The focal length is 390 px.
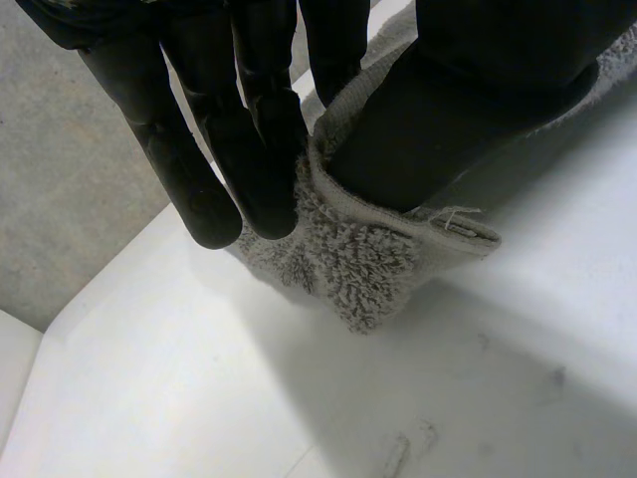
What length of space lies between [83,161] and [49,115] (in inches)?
2.76

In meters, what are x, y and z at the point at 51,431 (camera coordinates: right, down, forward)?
(-0.219, 0.155, 0.316)

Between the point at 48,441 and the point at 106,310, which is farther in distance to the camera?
the point at 106,310

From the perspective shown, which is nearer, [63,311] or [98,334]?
[98,334]

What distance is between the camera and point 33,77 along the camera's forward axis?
1.651 ft

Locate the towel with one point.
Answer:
[368,259]

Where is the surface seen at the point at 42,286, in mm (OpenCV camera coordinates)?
(-405, 64, 565)

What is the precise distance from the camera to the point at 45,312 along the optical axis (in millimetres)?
573

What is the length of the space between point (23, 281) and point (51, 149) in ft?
0.631

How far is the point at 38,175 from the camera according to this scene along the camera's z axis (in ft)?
1.744

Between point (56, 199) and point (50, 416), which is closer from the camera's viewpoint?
point (50, 416)

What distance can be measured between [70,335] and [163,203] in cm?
23.5

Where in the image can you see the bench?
(200, 399)

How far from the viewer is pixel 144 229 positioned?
60.2 centimetres

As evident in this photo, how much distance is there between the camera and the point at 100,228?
58.2 cm

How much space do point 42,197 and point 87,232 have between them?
73 mm

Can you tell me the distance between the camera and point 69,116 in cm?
53.1

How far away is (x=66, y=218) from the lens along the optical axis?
559 mm

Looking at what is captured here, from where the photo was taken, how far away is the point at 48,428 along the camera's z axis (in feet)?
1.067
